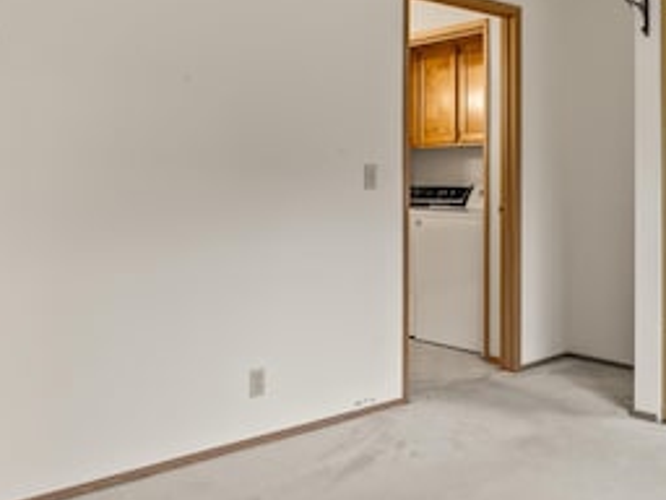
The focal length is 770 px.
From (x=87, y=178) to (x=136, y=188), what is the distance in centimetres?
19

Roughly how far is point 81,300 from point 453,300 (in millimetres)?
2694

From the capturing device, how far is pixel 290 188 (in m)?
3.49

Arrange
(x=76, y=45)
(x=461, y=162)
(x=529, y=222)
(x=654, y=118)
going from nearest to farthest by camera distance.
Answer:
(x=76, y=45)
(x=654, y=118)
(x=529, y=222)
(x=461, y=162)

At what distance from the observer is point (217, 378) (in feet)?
11.0

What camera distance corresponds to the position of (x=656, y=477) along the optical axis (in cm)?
290

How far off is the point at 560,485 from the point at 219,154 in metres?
1.85

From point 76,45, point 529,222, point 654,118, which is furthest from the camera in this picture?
point 529,222

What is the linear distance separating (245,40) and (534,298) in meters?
2.35

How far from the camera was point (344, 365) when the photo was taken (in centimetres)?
375

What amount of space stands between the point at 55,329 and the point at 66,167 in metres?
0.57

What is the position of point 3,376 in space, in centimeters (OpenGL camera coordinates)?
(-108, -40, -287)

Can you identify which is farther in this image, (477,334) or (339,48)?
(477,334)

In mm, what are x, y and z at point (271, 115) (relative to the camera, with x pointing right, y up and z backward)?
(-253, 591, -3400)

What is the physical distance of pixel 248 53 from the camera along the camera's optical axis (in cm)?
330

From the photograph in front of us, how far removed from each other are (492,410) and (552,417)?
30cm

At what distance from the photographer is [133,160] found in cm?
306

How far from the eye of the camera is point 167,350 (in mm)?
3216

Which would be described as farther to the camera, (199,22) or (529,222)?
(529,222)

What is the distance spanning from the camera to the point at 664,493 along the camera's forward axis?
9.04 ft

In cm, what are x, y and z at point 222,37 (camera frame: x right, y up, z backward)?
(-44, 88, -322)

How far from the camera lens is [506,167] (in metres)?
4.38

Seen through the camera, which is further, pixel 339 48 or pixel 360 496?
pixel 339 48
